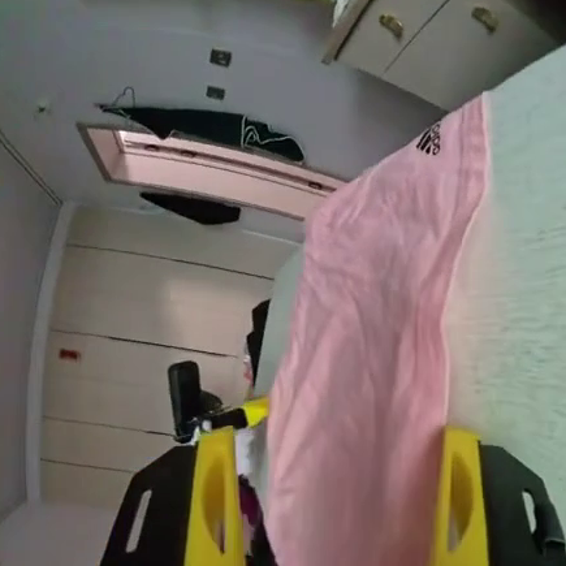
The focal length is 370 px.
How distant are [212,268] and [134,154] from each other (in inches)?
43.21

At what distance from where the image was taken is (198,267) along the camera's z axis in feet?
10.208

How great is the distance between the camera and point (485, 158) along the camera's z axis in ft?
0.573

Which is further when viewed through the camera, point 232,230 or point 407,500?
point 232,230

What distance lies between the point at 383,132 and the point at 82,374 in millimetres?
2731

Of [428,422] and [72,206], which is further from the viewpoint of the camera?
[72,206]

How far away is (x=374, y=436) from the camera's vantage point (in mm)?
199

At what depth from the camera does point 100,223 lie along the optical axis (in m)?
3.058

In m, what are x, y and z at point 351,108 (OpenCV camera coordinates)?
(0.269, -0.792, 1.612)

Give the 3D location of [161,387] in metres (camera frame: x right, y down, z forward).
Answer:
(-0.997, 0.778, 2.858)

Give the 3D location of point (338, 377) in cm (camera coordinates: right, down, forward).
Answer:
(4.4, 7.4, 28.4)

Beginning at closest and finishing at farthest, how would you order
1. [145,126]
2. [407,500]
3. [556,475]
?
[556,475] → [407,500] → [145,126]

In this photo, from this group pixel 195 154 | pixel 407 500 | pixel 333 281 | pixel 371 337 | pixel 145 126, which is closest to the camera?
pixel 407 500

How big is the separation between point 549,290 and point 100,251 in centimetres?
332.6

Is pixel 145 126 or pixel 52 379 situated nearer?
pixel 145 126

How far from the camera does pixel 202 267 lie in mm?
3116

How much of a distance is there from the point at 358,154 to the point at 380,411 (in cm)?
191.2

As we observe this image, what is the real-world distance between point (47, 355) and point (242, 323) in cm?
167.8

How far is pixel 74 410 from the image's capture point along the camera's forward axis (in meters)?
2.735

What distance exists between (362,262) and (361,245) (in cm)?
1.9

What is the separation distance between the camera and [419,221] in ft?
0.737

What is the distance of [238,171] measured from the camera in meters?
2.727

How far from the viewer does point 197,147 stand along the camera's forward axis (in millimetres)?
2576
